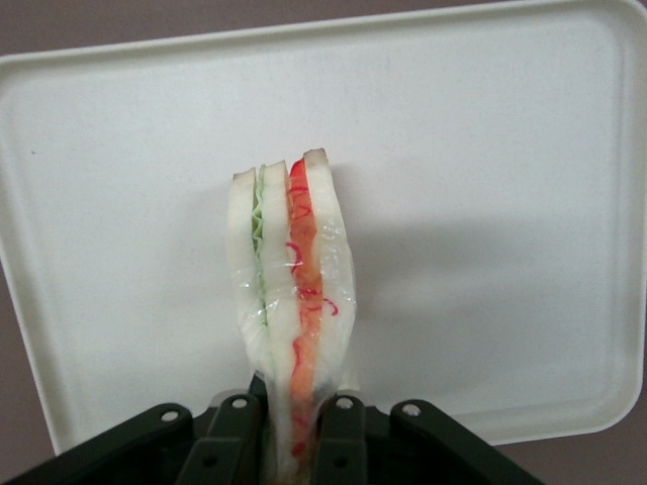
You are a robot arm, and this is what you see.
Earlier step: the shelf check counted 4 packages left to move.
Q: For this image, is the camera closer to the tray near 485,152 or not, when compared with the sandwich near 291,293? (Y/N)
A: N
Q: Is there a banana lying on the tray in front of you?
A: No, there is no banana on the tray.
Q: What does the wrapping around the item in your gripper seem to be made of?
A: Clear plastic
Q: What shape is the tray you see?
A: Rectangle with rounded corners
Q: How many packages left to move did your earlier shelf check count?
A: The earlier shelf check counted 4 packages left to move.
